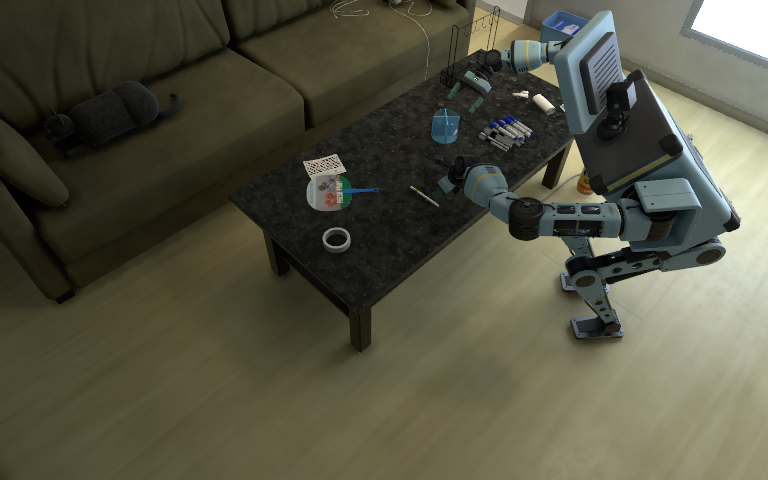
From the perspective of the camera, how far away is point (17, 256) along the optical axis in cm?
195.0

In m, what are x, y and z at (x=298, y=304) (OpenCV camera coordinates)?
(-0.352, 0.266, 2.246)

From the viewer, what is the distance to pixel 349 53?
105.52 inches

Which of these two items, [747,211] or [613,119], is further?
[747,211]

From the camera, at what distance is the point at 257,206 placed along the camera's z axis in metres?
1.982

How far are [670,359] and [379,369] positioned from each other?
1.128m

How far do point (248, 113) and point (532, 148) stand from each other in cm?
121.2

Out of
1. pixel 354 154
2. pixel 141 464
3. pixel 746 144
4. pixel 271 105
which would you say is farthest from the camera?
pixel 746 144

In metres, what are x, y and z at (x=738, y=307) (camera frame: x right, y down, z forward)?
(1.479, 0.282, 2.276)

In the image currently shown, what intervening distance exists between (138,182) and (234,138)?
16.83 inches

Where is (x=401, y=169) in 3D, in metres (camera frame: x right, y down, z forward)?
(0.068, -0.275, 2.125)

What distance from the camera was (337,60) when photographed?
263.6 centimetres

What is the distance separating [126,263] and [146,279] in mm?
139

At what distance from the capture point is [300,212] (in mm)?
1967

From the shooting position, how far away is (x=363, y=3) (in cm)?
301.1

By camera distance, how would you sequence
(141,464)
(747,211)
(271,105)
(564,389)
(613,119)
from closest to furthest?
1. (613,119)
2. (141,464)
3. (564,389)
4. (271,105)
5. (747,211)

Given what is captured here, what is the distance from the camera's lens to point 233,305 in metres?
2.237

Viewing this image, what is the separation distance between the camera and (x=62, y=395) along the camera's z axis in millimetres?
1974

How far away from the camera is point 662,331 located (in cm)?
219.4

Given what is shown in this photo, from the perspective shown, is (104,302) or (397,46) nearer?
(104,302)

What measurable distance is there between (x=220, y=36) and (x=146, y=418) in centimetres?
174.1

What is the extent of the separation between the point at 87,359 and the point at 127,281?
367 millimetres
